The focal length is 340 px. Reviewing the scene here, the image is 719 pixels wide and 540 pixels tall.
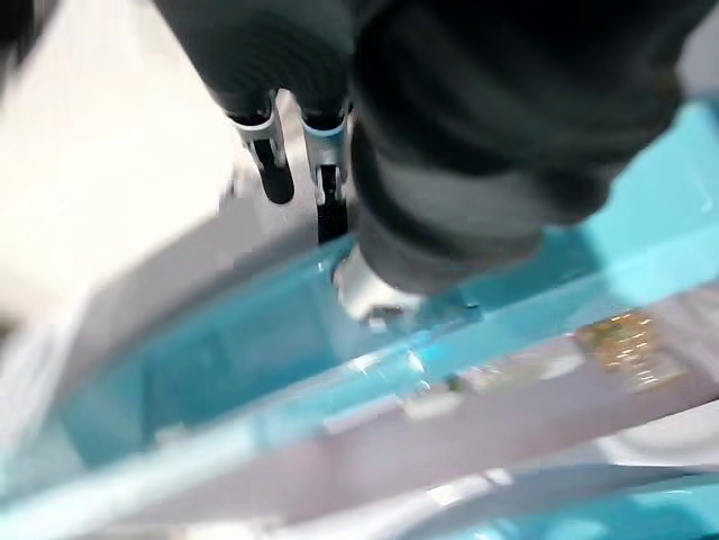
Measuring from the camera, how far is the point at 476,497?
0.26 m

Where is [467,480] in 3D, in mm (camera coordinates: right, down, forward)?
(87, 139, 263)

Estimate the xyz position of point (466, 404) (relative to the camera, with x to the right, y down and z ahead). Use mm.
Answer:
(95, 90, 291)

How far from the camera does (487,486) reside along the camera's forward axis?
256 mm

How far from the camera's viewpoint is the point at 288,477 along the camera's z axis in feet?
1.10

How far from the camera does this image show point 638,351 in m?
0.26

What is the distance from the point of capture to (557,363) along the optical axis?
27.7 centimetres

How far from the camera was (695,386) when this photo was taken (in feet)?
0.77

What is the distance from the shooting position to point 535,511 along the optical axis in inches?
9.28

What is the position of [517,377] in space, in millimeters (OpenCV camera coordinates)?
(134, 66, 285)

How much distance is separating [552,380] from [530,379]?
15 mm

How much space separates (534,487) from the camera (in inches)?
9.57

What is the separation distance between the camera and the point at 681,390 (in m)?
0.24
